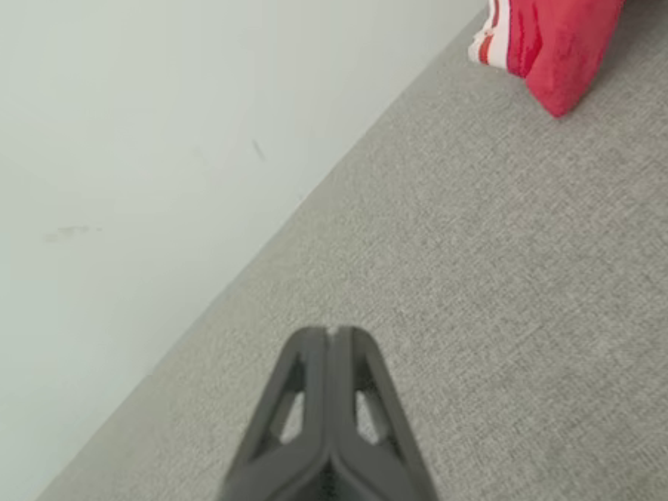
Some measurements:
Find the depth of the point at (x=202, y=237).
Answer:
668 millimetres
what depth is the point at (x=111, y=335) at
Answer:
704 millimetres
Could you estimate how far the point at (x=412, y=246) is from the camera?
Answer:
318 millimetres
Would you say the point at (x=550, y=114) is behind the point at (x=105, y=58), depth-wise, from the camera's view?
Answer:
no
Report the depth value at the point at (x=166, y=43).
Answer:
599 millimetres
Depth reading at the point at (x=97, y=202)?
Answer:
648 millimetres
